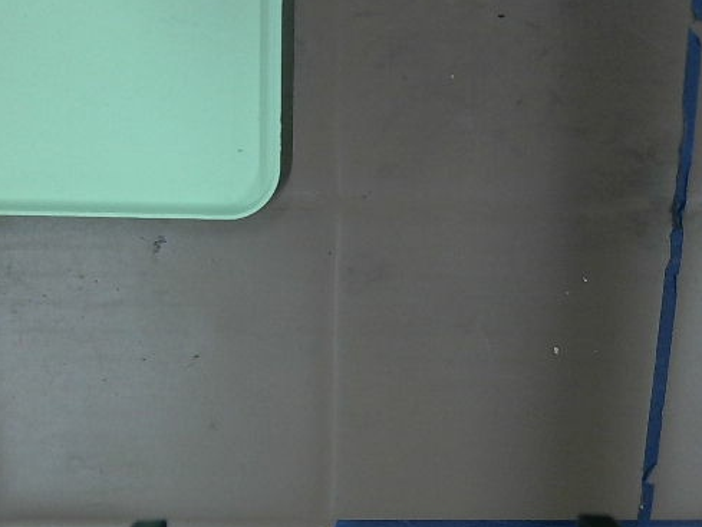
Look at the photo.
Q: Camera-to-point at (524, 394) range?
A: 481mm.
Q: Give the depth of the point at (142, 59) relative to the camera.
A: 429mm.
Q: distance camera the point at (139, 427)
A: 468mm.
Q: Please report the distance between the lens and the point at (53, 104).
A: 430mm.
Q: Estimate the camera's range to the point at (432, 223).
A: 458mm.
Q: what is distance between the point at (675, 137) and the point at (25, 122)
A: 433mm.
Q: Between the point at (524, 394) and the point at (142, 59), how far is it?
A: 348mm.
